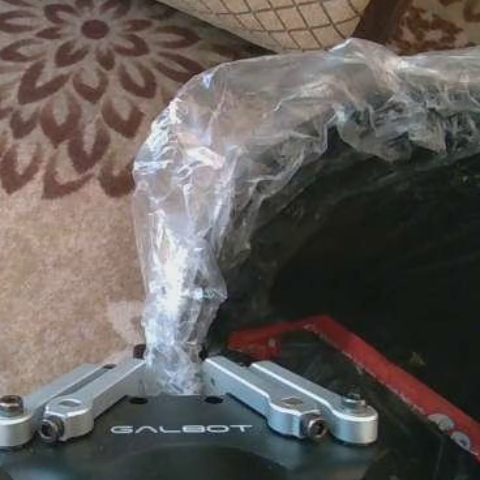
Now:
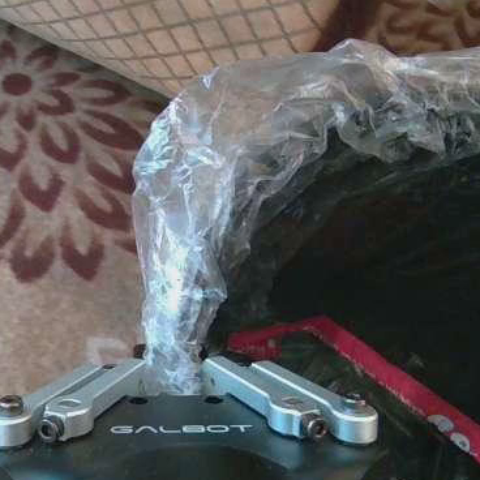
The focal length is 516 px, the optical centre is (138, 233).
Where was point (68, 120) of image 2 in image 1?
[143, 61]
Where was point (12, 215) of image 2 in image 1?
[98, 141]
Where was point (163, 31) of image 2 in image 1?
out of view
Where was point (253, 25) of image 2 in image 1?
out of view
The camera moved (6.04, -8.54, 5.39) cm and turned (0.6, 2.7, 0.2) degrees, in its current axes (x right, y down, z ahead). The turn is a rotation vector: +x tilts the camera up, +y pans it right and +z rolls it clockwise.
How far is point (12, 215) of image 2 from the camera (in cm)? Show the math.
Same point in image 1: (98, 141)
Lens distortion: small
With the camera's turn undone = (98, 141) rotated by (-0.6, -2.7, -0.2) degrees = (73, 146)
Parallax in y = 146 - 215 = -69 px
Pixels from centre = 146 - 233 = -87 px
Depth = (focal length · move down - pixels from centre · move ahead) / parallax = (516 · (-8.54) - (-87) · 5.39) / (-69) = (-4406.64 - (-468.93)) / (-69) = -3937.71 / (-69) = 57.1 cm
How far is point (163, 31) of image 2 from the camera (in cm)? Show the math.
Same point in image 1: out of view, so can't triangulate
Estimated depth ≈ 51.1 cm
